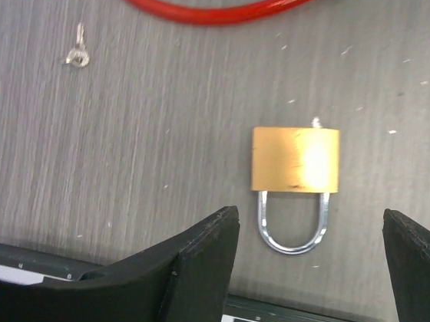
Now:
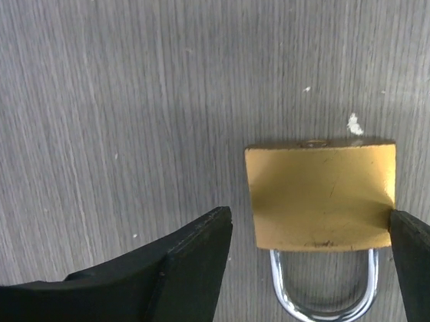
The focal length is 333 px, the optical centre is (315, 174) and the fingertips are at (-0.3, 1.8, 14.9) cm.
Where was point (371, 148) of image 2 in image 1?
[325, 130]
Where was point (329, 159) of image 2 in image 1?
[302, 134]
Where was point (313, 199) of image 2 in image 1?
[291, 157]
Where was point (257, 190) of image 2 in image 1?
[257, 152]
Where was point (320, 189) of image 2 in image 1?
[295, 151]
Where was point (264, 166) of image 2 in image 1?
[264, 137]
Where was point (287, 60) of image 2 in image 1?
[282, 85]
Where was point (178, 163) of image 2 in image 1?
[207, 138]
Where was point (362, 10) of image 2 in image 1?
[323, 64]
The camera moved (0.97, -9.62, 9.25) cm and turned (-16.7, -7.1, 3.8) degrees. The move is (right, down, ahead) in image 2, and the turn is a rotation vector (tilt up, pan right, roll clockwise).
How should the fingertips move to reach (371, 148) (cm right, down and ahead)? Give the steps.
In image 1: (325, 130)
Lens distortion: small
With the camera's turn undone = (325, 130) rotated by (16.7, 7.1, -3.8) degrees = (363, 21)
Parallax in y = 21 − 148 = -127 px
Pixels from centre = 21 − 174 = -153 px
Depth = (focal length × move down − pixels from centre × move ahead) / parallax = (333 × (-9.62) − (-153) × 9.25) / (-127) = (-3203.46 − (-1415.25)) / (-127) = -1788.21 / (-127) = 14.1 cm
Right of the camera = (x − centre x) × depth / focal length = (371 − 315) × 14.1 / 333 = 2.4 cm
Down from the camera = (y − centre y) × depth / focal length = (148 − 174) × 14.1 / 333 = -1.1 cm
From the fingertips = (right, down, depth) − fingertips = (2.4, -1.1, 14.1) − (-0.3, 1.8, 14.9) = (2.7, -2.9, -0.8) cm
Would closing now pinch that exact spot? no
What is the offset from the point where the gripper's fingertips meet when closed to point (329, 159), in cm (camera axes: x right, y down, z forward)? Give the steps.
In image 1: (302, 134)
Lens distortion: small
With the camera's turn undone = (302, 134) rotated by (16.7, 7.1, -3.8) degrees = (338, 28)
Parallax in y = 28 − 159 = -131 px
Pixels from centre = 28 − 174 = -146 px
Depth = (focal length × move down − pixels from centre × move ahead) / parallax = (333 × (-9.62) − (-146) × 9.25) / (-131) = (-3203.46 − (-1350.5)) / (-131) = -1852.96 / (-131) = 14.1 cm
Right of the camera = (x − centre x) × depth / focal length = (329 − 315) × 14.1 / 333 = 0.6 cm
Down from the camera = (y − centre y) × depth / focal length = (159 − 174) × 14.1 / 333 = -0.6 cm
From the fingertips = (right, down, depth) − fingertips = (0.6, -0.6, 14.1) − (-0.3, 1.8, 14.9) = (0.9, -2.4, -0.8) cm
Would closing now pinch that exact spot? no
